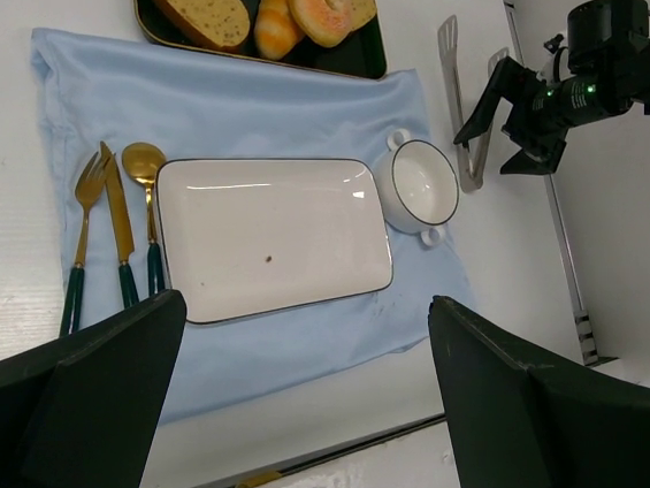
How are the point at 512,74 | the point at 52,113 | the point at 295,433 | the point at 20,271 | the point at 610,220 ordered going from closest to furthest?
the point at 20,271 → the point at 52,113 → the point at 295,433 → the point at 512,74 → the point at 610,220

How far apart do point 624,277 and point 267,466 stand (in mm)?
663

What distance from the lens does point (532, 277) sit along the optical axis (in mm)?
698

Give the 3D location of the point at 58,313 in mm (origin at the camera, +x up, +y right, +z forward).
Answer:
(-57, -218, 364)

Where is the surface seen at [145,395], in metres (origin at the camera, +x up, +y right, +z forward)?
(-0.039, -0.047, 0.116)

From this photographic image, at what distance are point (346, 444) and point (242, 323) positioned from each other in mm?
174

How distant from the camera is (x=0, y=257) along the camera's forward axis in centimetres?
35.3

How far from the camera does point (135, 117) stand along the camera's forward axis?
1.407 ft

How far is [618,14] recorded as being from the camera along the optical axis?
464 millimetres

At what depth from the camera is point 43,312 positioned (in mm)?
359

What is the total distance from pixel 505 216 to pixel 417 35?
306 mm

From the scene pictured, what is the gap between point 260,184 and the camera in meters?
0.467

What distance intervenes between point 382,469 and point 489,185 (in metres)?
0.437

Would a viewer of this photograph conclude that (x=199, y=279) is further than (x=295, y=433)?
No

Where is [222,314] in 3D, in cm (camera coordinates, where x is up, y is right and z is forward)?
(-6.5, -9.4, 41.2)

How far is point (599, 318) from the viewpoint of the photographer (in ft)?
2.575

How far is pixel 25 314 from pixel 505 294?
0.586 metres

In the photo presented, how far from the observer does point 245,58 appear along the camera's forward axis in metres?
0.488

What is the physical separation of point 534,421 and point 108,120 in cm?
43.6

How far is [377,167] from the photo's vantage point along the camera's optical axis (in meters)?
0.551

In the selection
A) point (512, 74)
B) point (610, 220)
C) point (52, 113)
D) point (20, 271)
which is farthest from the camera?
point (610, 220)

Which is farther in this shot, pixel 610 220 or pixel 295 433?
pixel 610 220

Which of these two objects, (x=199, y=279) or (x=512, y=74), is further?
(x=512, y=74)
